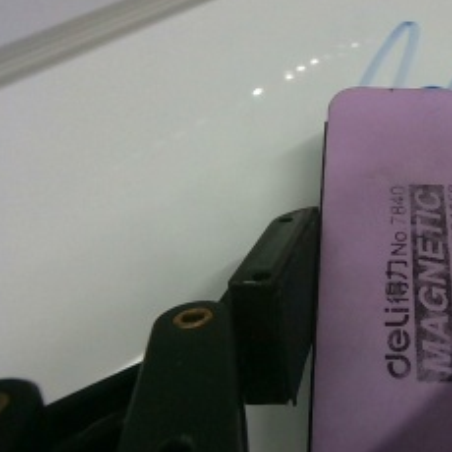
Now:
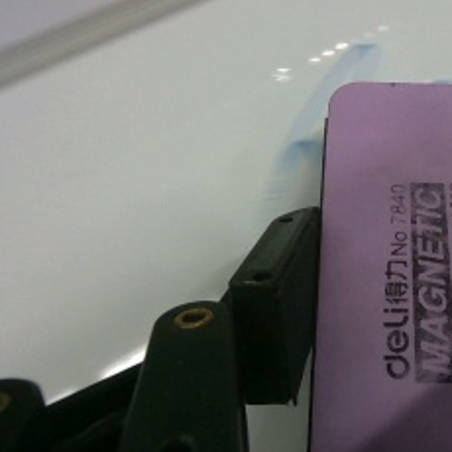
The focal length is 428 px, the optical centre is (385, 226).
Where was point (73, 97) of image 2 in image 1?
[131, 69]
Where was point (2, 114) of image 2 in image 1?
[62, 86]
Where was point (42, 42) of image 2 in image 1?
[94, 19]
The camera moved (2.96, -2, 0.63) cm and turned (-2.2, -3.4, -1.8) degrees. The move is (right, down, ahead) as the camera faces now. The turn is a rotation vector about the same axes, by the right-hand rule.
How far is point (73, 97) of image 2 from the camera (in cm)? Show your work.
Match in image 1: (131, 69)
Lens distortion: small
Without the rotation = (131, 69) rotated by (2.2, 3.4, 1.8) degrees = (166, 48)
Shift in x = 166 - 73 = 93 px
Pixels from centre = 166 - 385 = -219 px
Depth = (focal length * move right - pixels from centre * move ahead) / shift = (428 * 2.96 - (-219) * 0.63) / 93 = (1266.88 - (-137.97)) / 93 = 1404.85 / 93 = 15.1 cm
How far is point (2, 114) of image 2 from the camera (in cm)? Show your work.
Match in image 1: (62, 86)
Lens distortion: small
Without the rotation = (62, 86) rotated by (2.2, 3.4, 1.8) degrees = (101, 64)
Shift in x = 101 - 2 = 99 px
Pixels from centre = 101 - 385 = -284 px
Depth = (focal length * move right - pixels from centre * move ahead) / shift = (428 * 2.96 - (-284) * 0.63) / 99 = (1266.88 - (-178.92)) / 99 = 1445.8 / 99 = 14.6 cm
